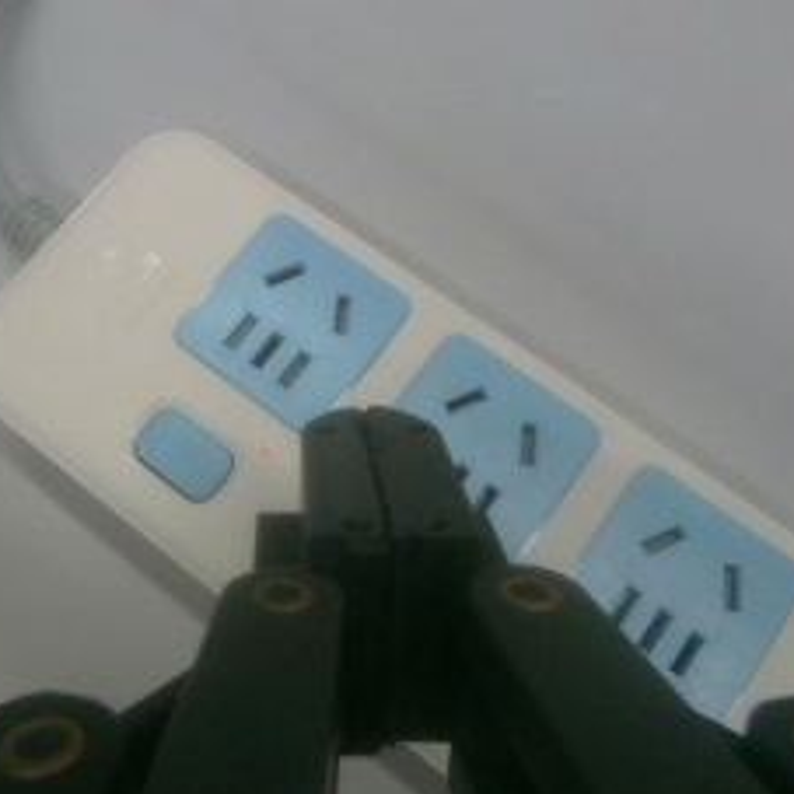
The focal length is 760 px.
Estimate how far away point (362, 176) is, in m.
0.187
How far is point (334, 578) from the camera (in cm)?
7.8
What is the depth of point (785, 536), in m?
0.133
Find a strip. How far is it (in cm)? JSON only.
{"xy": [120, 295], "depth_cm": 14.7}
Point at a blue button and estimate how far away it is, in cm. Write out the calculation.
Location: (180, 459)
Opposite edges: (144, 424), (221, 484)
Apparent size = sqrt((221 - 144)**2 + (484 - 424)**2) = 98 px
Actual size ~ 1.8 cm
Distance = focal length * actual size / apparent size = 760 * 1.8 / 98 = 14.0 cm
